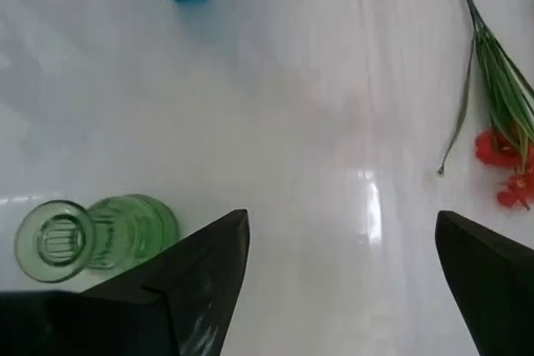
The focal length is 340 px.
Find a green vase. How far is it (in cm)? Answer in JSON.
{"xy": [104, 238], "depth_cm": 23.4}
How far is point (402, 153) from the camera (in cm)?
34.7
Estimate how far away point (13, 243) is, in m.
0.34
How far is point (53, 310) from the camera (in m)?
0.04
